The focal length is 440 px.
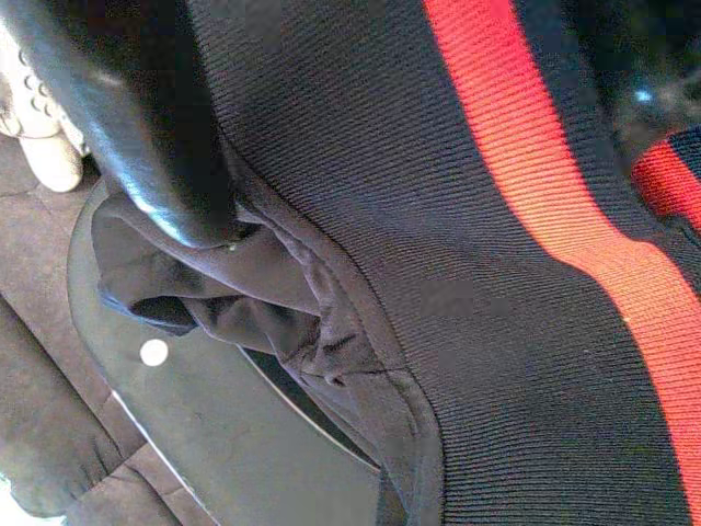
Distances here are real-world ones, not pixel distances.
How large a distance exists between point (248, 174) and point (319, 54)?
3.4 centimetres

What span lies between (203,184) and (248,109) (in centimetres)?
2.8

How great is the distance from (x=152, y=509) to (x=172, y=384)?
0.63m

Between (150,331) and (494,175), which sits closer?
(494,175)

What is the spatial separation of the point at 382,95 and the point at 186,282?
0.18 metres

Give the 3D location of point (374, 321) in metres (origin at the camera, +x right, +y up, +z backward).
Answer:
(0.006, -0.014, -0.111)

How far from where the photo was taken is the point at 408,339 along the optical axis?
109 mm

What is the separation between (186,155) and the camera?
0.07m

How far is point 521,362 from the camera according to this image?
0.311 feet

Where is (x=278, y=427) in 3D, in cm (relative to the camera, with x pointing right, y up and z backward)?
(-5.1, -11.4, -30.9)

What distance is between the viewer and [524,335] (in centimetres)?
9.4

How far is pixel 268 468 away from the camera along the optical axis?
308 mm

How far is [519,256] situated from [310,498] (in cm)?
27.3

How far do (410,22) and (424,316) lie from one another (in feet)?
0.21

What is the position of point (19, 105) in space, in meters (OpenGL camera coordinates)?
(-0.567, 0.275, -0.744)

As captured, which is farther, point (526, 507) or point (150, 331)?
point (150, 331)

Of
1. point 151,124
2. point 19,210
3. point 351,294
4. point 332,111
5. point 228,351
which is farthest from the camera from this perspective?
point 19,210

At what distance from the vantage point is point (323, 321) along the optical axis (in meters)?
0.12

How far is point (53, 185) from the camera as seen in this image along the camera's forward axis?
848mm

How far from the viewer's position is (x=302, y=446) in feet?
1.00

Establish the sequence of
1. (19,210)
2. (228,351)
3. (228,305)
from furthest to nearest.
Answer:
(19,210) → (228,351) → (228,305)

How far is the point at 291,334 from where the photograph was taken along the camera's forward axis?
0.21m

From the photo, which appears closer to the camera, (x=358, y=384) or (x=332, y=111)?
(x=332, y=111)
